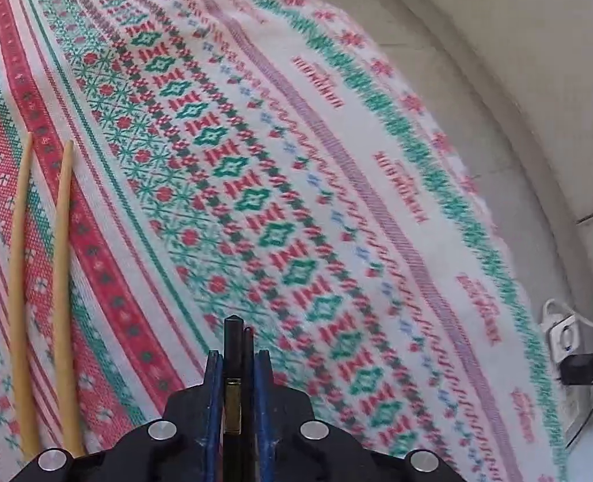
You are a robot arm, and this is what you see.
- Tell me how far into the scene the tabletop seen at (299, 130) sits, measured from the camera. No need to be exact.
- Roughly 16 centimetres.
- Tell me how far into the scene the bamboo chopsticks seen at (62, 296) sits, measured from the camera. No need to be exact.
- Roughly 11 centimetres.
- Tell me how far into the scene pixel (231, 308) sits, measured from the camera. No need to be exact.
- Roughly 13 centimetres.
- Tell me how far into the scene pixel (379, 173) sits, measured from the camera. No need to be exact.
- Roughly 17 centimetres.
